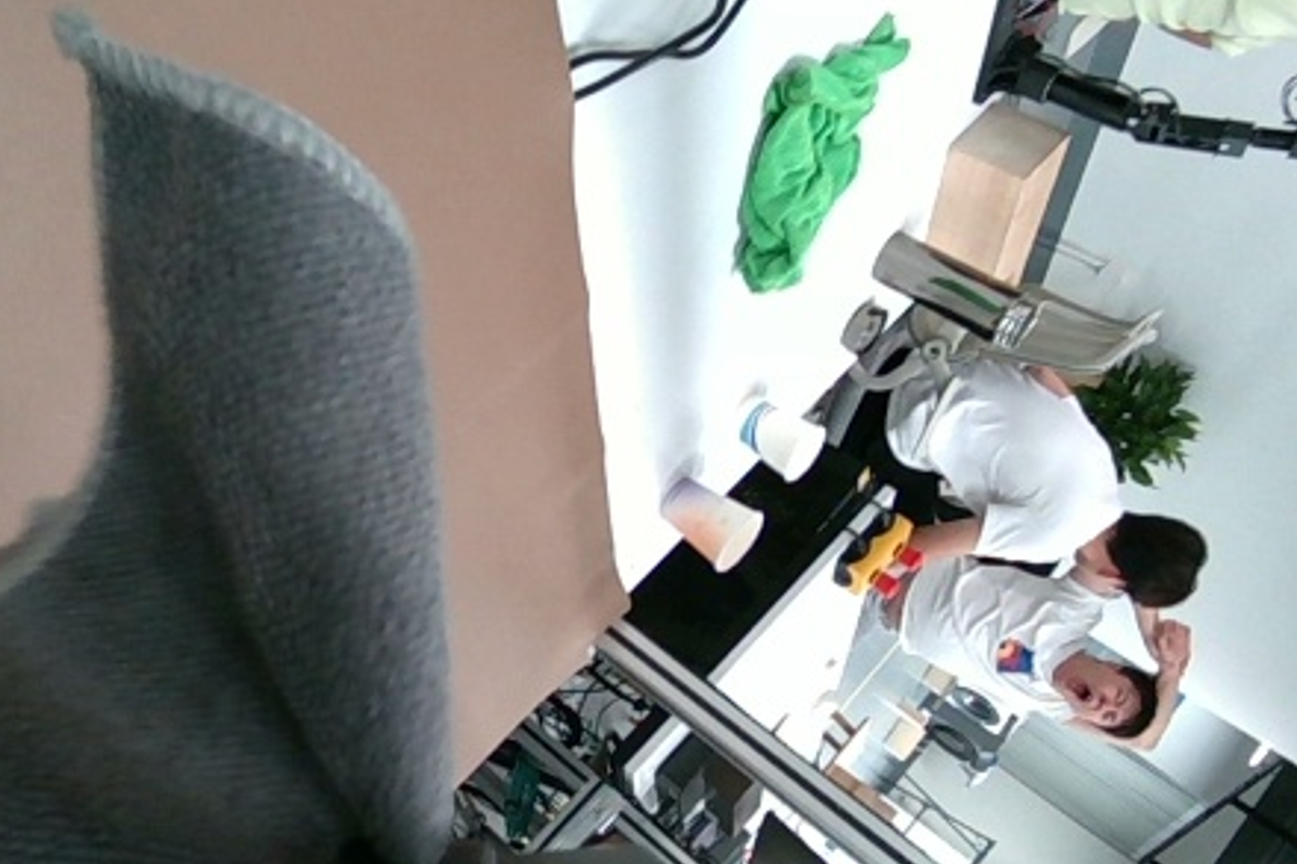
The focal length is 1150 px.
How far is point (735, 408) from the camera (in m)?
1.227
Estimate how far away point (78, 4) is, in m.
0.444
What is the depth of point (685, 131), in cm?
83.4
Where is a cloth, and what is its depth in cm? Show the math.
Position in the image: (806, 160)
Edge pixels: (748, 285), (848, 45)
Span in pixels = sqrt((848 - 748)^2 + (285 - 45)^2) = 260 px
Physical span ≈ 20.9 cm
Distance from the camera = focal length * physical span / span in pixels = 1150 * 20.9 / 260 = 92.4 cm
